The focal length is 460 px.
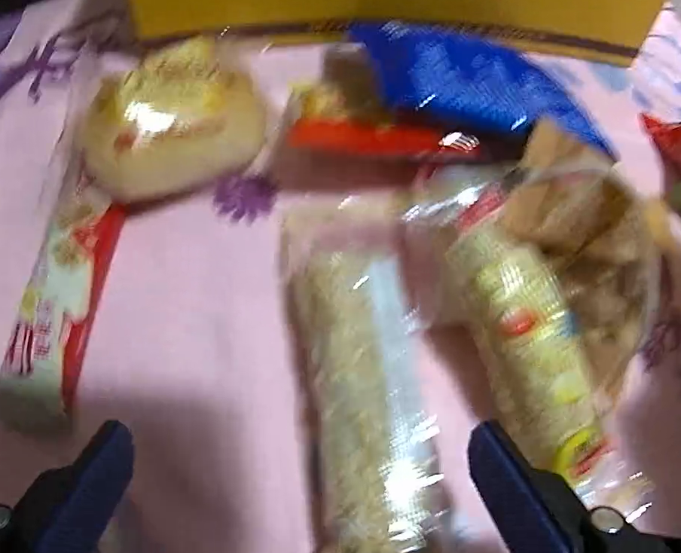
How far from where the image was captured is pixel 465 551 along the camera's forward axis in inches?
4.68

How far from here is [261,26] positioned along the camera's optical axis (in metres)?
0.21

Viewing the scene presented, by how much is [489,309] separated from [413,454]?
44 millimetres

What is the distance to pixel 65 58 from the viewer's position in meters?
0.22

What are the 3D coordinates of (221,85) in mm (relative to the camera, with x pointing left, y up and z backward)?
(42, 70, -155)

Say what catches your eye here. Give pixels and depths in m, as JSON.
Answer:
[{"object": "blue packet", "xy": [471, 81], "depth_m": 0.164}, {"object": "bun", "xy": [172, 126], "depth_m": 0.144}, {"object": "worktop", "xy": [178, 308], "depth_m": 0.151}]

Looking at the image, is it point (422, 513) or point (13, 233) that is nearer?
point (422, 513)

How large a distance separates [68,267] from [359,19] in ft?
0.61

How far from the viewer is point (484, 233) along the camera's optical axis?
0.415 feet

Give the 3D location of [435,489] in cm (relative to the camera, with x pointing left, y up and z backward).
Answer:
(-2.6, -5.6, -11.2)

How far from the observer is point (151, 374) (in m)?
0.14

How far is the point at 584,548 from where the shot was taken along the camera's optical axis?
0.217 ft

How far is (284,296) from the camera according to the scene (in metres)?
0.16

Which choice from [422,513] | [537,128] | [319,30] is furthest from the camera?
[319,30]

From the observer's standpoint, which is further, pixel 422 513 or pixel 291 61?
pixel 291 61

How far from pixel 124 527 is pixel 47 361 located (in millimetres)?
57

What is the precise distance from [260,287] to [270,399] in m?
0.04

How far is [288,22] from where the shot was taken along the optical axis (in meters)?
0.21
